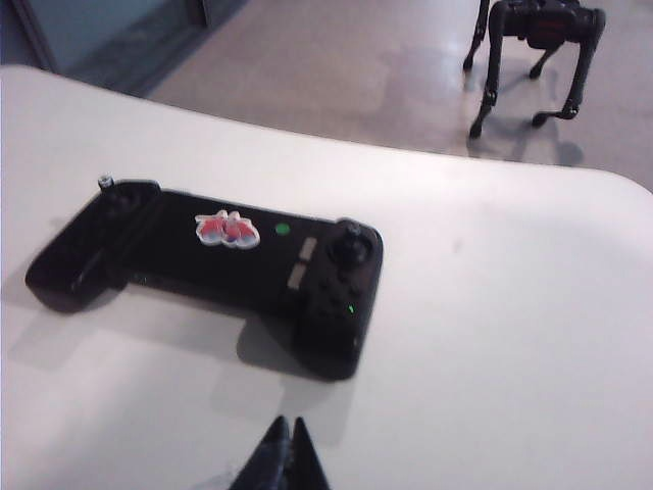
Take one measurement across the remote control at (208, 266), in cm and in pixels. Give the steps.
True size: about 21.3 cm
Opposite edges: (62, 229), (372, 308)
Size in pixels = sqrt((372 - 62)^2 + (308 - 229)^2) = 320 px
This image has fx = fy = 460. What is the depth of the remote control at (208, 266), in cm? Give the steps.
Depth = focal length * true size / size in pixels = 460 * 21.3 / 320 = 30.6 cm
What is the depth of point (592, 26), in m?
1.307
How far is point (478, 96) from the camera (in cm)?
184.9
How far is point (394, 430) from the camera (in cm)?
26.1
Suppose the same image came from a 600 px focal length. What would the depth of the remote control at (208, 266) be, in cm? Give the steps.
Depth = focal length * true size / size in pixels = 600 * 21.3 / 320 = 39.9 cm
